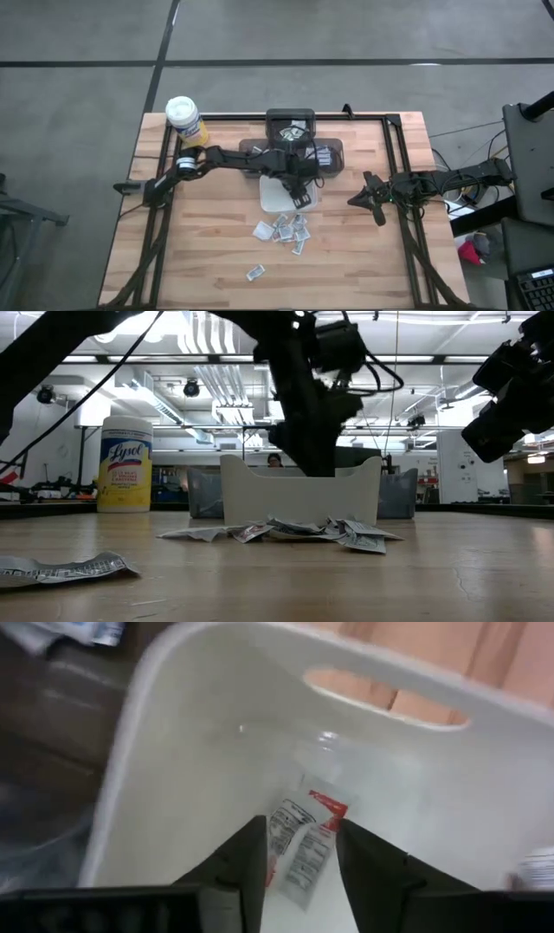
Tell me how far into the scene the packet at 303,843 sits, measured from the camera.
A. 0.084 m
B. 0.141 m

B. 0.141 m

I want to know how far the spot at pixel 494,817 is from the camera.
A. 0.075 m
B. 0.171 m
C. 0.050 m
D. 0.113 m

D. 0.113 m

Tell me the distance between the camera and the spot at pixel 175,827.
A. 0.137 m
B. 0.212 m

A. 0.137 m

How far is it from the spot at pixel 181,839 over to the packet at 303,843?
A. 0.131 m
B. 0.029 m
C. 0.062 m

C. 0.062 m

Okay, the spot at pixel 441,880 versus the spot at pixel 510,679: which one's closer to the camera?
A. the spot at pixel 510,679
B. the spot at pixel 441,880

B. the spot at pixel 441,880

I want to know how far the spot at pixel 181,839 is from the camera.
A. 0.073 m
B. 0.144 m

B. 0.144 m

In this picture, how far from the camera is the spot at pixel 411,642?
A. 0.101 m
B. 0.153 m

B. 0.153 m

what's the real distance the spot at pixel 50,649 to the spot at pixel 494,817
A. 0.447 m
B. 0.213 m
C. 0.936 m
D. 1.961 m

B. 0.213 m

